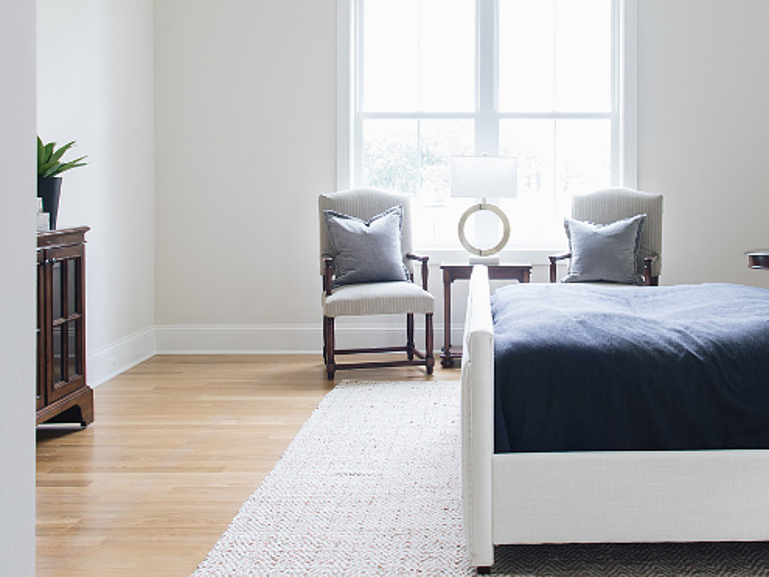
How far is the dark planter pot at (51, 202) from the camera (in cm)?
394.9
